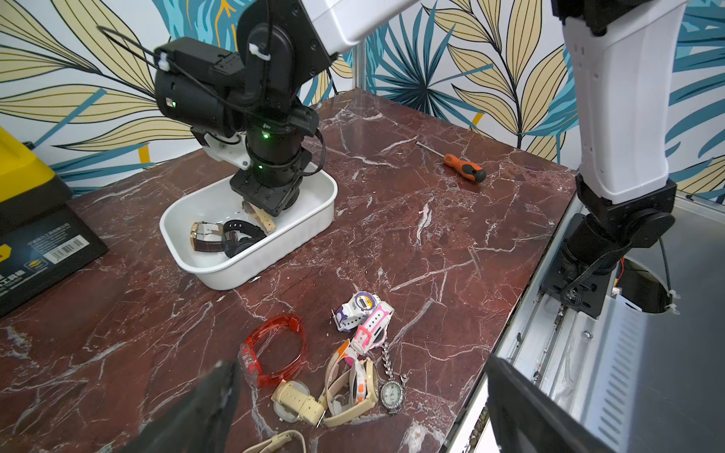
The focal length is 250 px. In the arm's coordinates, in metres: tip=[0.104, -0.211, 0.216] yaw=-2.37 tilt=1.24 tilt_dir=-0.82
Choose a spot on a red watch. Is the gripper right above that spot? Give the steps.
Red watch: pixel (275, 348)
Going straight down, the gripper lands at: (353, 443)
Error right in the image ≈ -0.099 m
Error up in the image ≈ 0.088 m
Image right, in the arm's axes = (cos(yaw), sin(yaw)) = (cos(-2.37), sin(-2.37)) = (-0.717, -0.697)
Image up, in the arm's axes = (-sin(yaw), cos(yaw)) = (0.697, -0.717)
Move = error right · image right + error up · image up = -0.099 · (-0.717, -0.697) + 0.088 · (0.697, -0.717) = (0.132, 0.006) m
Goal = tip + move = (0.104, -0.211) + (0.132, 0.006) = (0.236, -0.205) m
Length of the move = √(0.132² + 0.006²) = 0.132 m
Lined up (within 0.02 m)? 0.132 ≥ 0.02, so no
